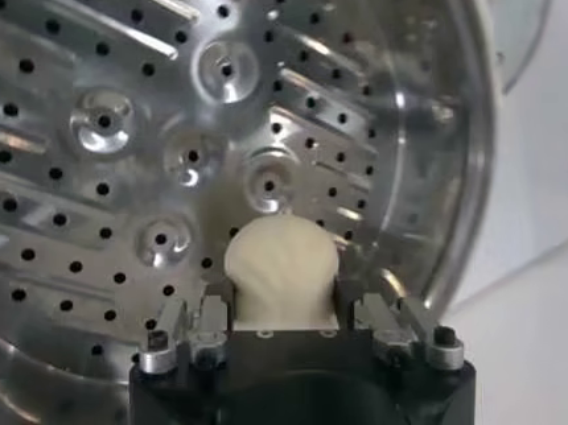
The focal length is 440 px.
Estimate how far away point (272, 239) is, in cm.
23.3
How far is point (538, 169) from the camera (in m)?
0.55
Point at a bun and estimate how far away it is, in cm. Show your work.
Position in the image: (280, 269)
Edges: (225, 271), (338, 271)
Span in pixels = 338 - 225 = 113 px
True span ≈ 6.1 cm
Distance from the camera = focal length * true span / span in pixels = 440 * 6.1 / 113 = 23.8 cm
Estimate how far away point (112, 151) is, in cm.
23.2
